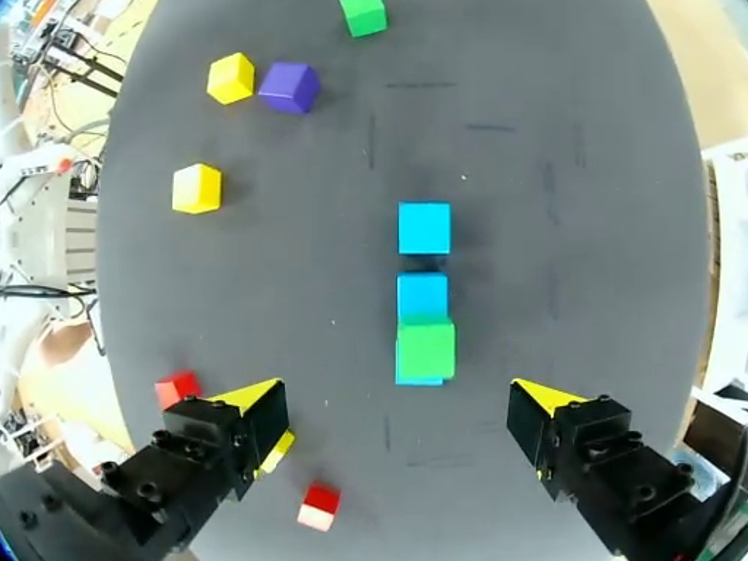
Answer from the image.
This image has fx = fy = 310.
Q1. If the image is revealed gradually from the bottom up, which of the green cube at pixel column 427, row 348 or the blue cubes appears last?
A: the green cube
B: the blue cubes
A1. B

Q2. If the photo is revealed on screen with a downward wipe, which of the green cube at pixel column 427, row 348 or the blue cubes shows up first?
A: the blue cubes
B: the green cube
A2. A

